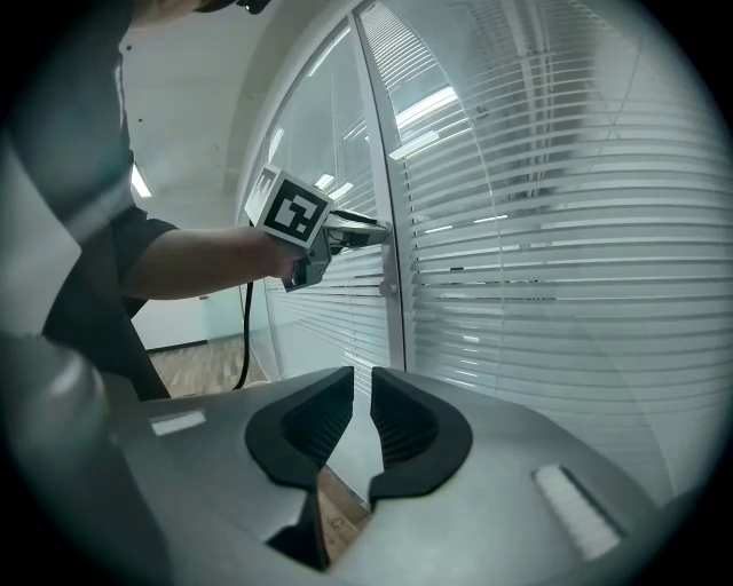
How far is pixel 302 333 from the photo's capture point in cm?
59.6

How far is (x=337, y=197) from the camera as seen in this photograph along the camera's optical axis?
0.391 meters

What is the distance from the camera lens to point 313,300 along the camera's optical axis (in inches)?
20.22

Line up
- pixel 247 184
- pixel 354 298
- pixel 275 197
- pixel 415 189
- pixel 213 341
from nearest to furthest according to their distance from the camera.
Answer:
pixel 275 197, pixel 415 189, pixel 354 298, pixel 247 184, pixel 213 341

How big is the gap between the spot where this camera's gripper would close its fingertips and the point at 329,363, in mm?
433

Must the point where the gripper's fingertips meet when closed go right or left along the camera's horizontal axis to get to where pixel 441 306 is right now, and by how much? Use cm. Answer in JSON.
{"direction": "right", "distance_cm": 12.5}

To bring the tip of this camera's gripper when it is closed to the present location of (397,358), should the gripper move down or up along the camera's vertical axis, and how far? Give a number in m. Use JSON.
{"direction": "down", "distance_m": 0.079}

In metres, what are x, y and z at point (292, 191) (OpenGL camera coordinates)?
(-0.074, 0.098, -0.152)

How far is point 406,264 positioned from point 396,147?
227 mm

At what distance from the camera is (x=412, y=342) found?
0.975 ft

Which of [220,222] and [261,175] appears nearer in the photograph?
[261,175]

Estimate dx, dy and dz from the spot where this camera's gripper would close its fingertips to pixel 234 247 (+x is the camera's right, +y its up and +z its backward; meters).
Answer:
(-0.150, 0.102, -0.066)

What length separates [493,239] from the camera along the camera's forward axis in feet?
0.650

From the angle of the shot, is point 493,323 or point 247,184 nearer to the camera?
point 493,323

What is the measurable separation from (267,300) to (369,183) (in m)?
0.870

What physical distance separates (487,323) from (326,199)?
0.859 feet

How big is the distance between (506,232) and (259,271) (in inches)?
12.96

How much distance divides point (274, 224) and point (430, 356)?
0.985ft

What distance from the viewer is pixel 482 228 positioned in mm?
205

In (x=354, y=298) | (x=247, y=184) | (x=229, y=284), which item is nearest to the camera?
(x=229, y=284)

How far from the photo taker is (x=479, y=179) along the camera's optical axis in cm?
19.4

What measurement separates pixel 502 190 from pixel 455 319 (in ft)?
0.648

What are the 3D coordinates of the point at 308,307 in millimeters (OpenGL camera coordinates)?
(-188, -58, -540)

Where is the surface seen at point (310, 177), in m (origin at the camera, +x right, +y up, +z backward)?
(-0.173, 0.347, -0.469)

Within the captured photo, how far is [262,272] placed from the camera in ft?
0.684

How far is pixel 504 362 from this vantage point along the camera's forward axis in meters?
0.197
